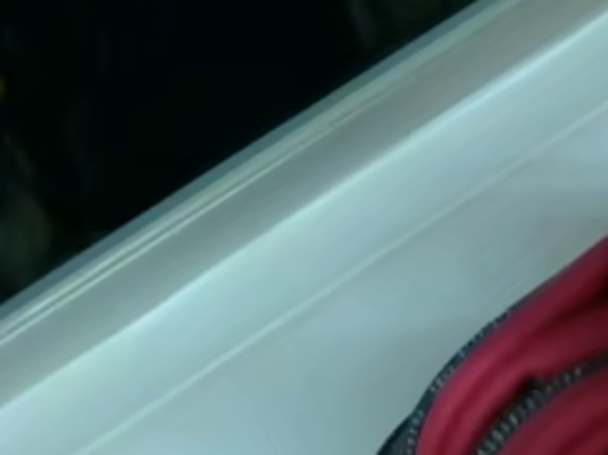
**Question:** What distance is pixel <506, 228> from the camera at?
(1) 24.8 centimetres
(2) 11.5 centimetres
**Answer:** (1)

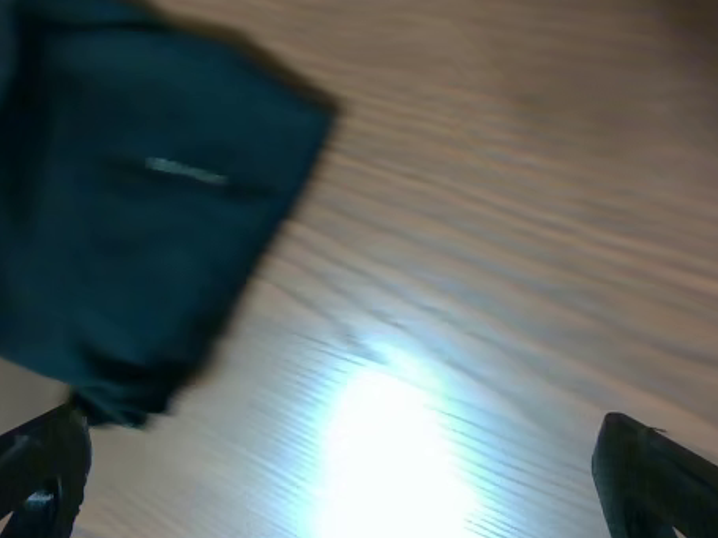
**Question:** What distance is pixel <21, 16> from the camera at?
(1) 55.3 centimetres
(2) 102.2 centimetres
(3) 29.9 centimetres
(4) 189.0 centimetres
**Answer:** (3)

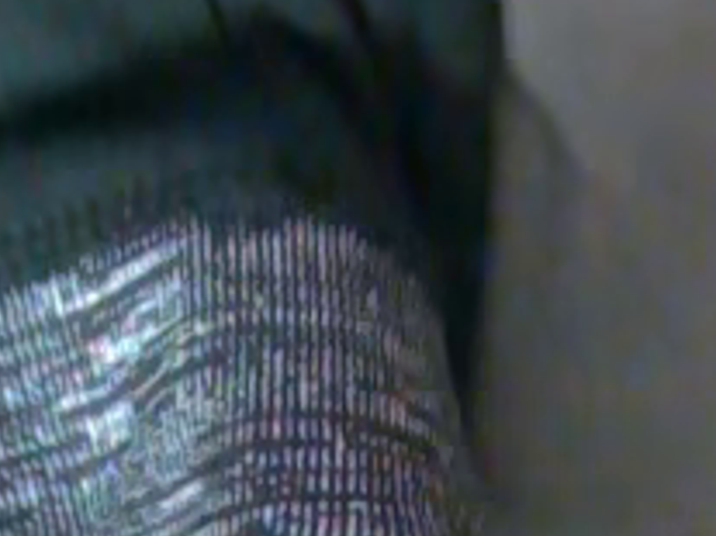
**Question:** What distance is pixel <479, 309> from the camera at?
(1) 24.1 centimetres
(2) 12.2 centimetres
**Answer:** (2)

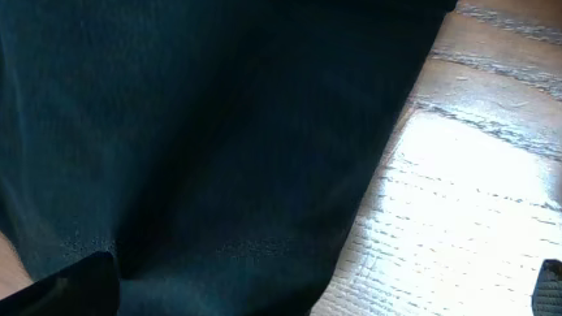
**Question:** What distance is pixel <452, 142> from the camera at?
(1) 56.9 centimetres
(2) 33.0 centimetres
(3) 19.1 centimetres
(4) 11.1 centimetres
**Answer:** (4)

